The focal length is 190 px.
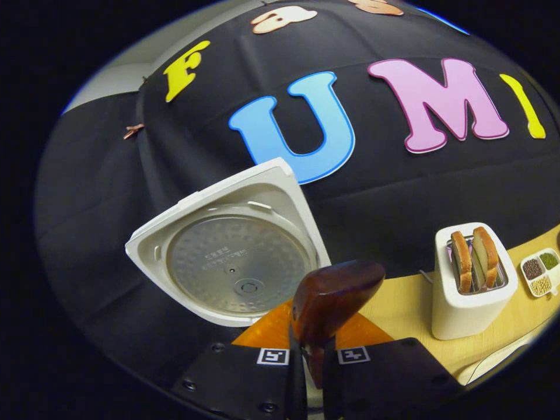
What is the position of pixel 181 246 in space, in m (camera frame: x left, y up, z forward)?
(0.121, -0.048, 0.201)

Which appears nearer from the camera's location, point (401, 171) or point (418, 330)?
point (418, 330)

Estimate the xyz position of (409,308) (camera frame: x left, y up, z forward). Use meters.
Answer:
(-0.273, -0.251, 0.283)

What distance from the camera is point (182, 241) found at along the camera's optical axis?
0.653 feet

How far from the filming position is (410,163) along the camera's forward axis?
0.335m

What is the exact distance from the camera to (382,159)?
36.1cm

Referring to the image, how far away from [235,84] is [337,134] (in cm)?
35.5

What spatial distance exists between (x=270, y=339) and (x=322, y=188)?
0.411m

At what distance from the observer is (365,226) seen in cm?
43.6

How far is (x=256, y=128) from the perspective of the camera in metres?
0.448

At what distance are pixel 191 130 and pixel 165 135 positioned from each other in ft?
0.421

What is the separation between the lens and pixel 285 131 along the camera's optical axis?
0.432m

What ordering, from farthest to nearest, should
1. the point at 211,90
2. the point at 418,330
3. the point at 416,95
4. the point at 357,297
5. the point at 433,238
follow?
1. the point at 211,90
2. the point at 433,238
3. the point at 416,95
4. the point at 418,330
5. the point at 357,297

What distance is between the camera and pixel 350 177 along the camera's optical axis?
0.409m

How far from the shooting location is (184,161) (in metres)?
0.555

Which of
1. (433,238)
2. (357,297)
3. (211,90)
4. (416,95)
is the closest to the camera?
(357,297)

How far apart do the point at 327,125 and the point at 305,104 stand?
0.275 feet

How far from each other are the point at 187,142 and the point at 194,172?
121mm

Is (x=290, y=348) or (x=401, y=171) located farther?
(x=401, y=171)

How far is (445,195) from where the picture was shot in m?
0.319

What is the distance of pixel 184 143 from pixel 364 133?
541mm

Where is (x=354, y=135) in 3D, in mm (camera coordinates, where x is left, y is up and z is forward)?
(-163, 196, 370)

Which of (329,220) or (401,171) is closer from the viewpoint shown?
(401,171)
